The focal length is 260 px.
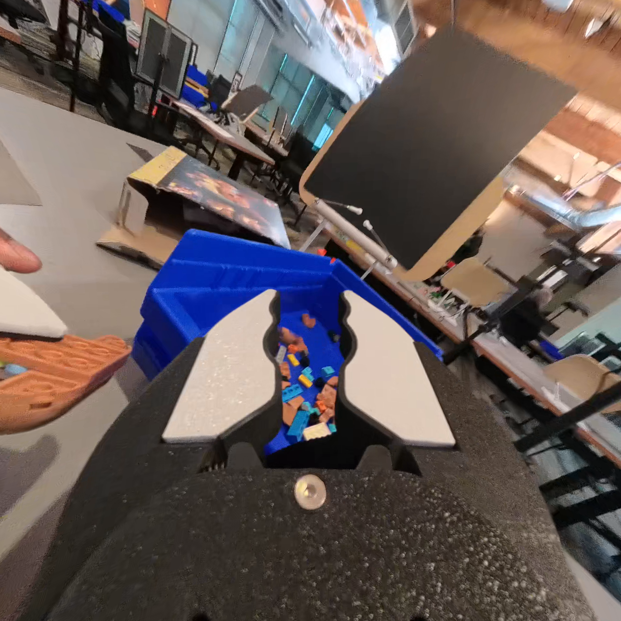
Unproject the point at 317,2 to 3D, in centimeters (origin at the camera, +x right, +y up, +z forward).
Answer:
(12.0, 554.8, 469.7)

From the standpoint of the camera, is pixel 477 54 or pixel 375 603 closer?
pixel 375 603

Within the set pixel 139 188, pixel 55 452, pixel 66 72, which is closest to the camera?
pixel 55 452

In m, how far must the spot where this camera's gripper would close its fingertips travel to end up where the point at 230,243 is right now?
0.111

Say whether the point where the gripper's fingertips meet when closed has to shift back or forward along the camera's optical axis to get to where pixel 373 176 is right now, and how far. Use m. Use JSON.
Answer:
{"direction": "forward", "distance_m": 0.364}

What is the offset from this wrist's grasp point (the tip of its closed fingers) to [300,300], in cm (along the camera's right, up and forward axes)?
(-1.5, 0.7, 26.0)

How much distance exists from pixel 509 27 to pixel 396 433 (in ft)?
17.169

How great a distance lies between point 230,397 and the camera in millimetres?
72

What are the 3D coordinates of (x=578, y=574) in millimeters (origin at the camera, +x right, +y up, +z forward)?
(489, -481, 475)

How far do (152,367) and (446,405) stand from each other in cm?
22.0

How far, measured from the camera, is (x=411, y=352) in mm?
90

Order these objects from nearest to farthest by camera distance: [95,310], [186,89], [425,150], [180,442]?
[180,442], [95,310], [425,150], [186,89]

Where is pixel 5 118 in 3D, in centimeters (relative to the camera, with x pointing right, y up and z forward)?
(-51.5, 32.4, 44.0)

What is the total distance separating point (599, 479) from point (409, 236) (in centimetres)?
198.6

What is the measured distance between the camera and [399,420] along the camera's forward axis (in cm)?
6.8

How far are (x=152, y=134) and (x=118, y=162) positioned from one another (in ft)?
6.840

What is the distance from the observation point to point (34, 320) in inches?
3.63

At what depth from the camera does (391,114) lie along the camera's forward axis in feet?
1.657

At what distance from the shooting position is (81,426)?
7.70 inches

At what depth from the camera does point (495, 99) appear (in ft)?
1.542

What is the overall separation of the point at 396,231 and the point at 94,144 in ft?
2.125

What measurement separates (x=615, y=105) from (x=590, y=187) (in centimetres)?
245.0

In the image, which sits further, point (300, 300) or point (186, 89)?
point (186, 89)

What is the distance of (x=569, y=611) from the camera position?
0.133ft

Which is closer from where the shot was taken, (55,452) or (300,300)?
(55,452)

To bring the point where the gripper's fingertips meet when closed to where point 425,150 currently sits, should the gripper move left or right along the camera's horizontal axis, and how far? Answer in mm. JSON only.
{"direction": "right", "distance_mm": 214}

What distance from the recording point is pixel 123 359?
11.4 cm
